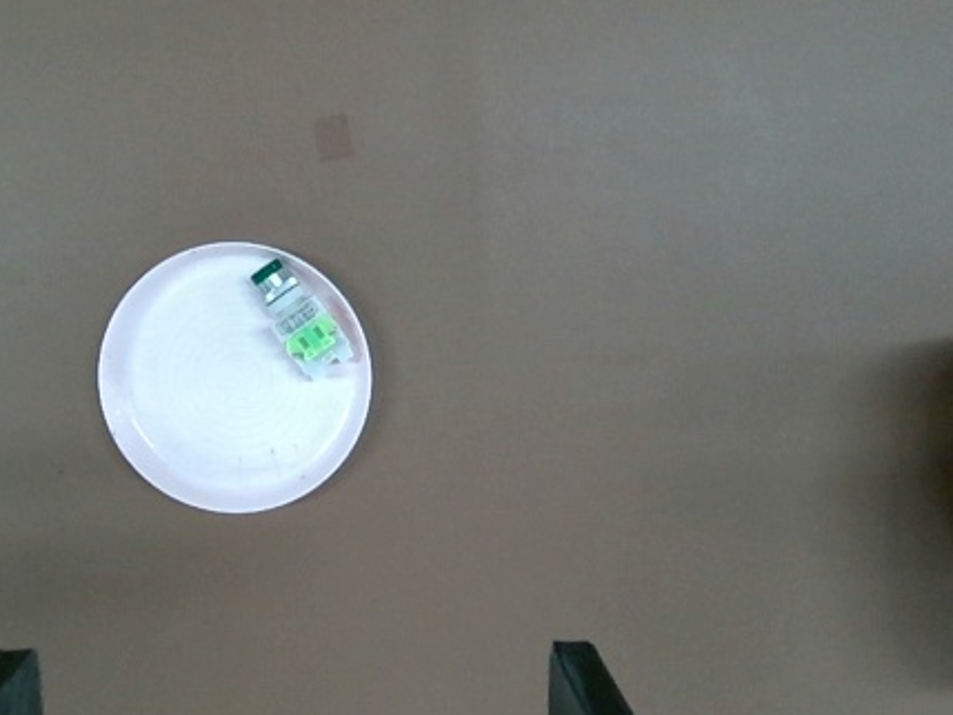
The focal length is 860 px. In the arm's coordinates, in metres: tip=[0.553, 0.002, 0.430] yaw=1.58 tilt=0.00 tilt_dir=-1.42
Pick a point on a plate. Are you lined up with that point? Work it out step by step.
Plate: pixel (212, 411)
Spot straight below the gripper: (343, 373)
Offset right in the picture ≈ -0.092 m
Offset up in the picture ≈ -0.025 m
Picture right, in the arm's axes = (cos(yaw), sin(yaw)) = (cos(1.58), sin(1.58)) = (-0.009, 1.000)
Picture up, in the arm's axes = (-sin(yaw), cos(yaw)) = (-1.000, -0.009)
Move = offset right × picture right + offset up × picture up = -0.092 × (-0.009, 1.000) + (-0.025) × (-1.000, -0.009) = (0.026, -0.092) m
New position = tip + move = (0.553, 0.002) + (0.026, -0.092) = (0.579, -0.090) m
Length of the move = √(0.026² + (-0.092)²) = 0.096 m
Lined up (within 0.02 m)? 0.096 ≥ 0.02, so no
